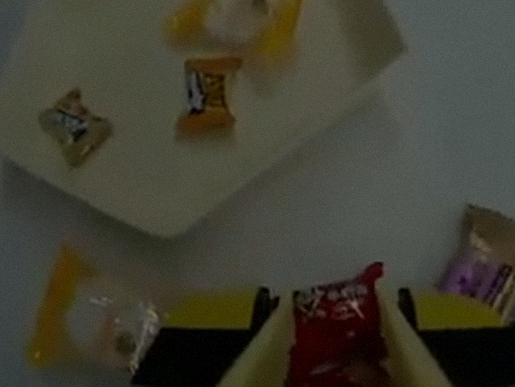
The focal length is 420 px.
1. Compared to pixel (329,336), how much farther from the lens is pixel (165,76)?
Roughly 71 millimeters farther from the camera.
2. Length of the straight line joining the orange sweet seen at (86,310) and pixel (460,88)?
Around 189 millimeters, point to point.
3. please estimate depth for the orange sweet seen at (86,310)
It's 139 millimeters away.
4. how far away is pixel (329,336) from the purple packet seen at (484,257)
Somewhere around 60 millimeters.
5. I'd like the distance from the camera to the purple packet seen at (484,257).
Roughly 130 millimeters.
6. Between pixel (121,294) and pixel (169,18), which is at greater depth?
Pixel (169,18) is further away.
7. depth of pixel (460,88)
Its depth is about 178 millimeters.
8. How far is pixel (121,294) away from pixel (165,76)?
It comes to 113 millimeters.
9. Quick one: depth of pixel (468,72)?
The depth is 181 millimeters.
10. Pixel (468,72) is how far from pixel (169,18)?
I'd say 162 millimeters.
